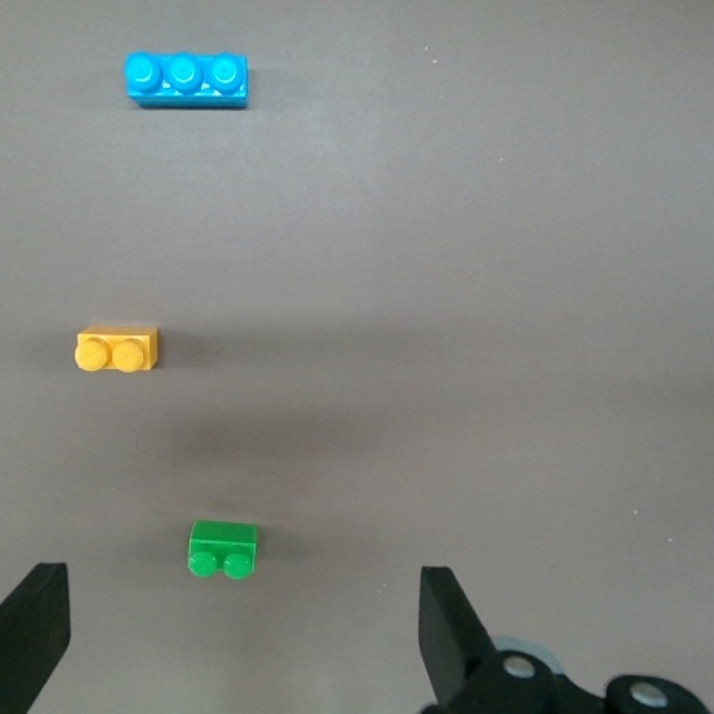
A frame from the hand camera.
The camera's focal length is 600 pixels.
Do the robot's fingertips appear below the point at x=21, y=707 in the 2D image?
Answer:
No.
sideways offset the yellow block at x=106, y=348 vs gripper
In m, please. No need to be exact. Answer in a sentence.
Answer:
Taken left-right from the claw, the yellow block at x=106, y=348 is located 0.14m to the left.
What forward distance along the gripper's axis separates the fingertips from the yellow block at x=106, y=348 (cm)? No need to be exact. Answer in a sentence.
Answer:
To be level with the yellow block at x=106, y=348, the gripper must still advance 34cm.
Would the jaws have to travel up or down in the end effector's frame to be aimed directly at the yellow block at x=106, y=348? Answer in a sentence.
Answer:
For pointing at the yellow block at x=106, y=348, the required vertical shift in the tool frame is up.
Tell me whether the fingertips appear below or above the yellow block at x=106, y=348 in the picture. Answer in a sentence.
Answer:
In the picture, the fingertips are below the yellow block at x=106, y=348.
